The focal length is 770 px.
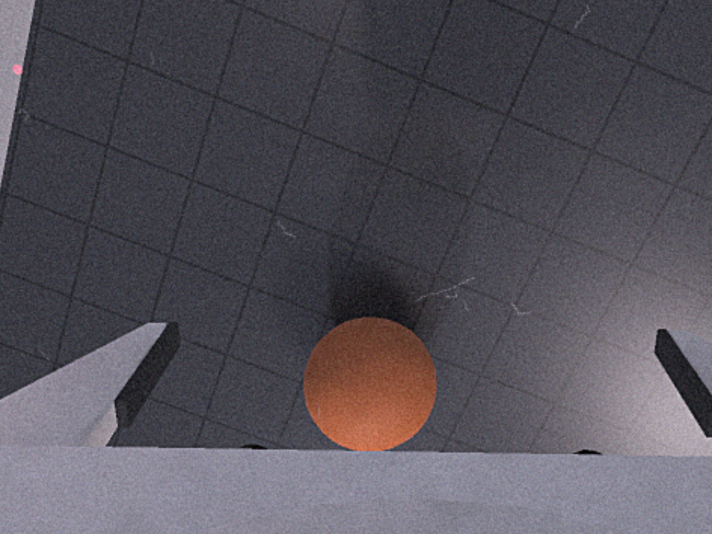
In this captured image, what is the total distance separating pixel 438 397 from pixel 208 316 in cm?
7.9

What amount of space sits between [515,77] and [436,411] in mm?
110

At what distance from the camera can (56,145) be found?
237mm

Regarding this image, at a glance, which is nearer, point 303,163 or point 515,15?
point 515,15

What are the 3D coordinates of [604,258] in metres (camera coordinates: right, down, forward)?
(0.075, -0.003, 0.228)

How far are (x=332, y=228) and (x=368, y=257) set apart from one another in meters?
0.014

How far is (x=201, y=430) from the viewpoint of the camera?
26.8 centimetres

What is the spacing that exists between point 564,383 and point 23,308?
0.584ft

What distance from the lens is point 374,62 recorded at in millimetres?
216

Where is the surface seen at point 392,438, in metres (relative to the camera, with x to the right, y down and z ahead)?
(0.010, 0.049, 0.217)

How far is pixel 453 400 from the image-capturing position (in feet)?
0.826

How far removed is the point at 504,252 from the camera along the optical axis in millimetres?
231

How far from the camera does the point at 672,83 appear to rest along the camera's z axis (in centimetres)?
20.8

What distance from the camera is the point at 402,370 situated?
0.701 feet

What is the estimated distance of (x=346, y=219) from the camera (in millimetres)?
234
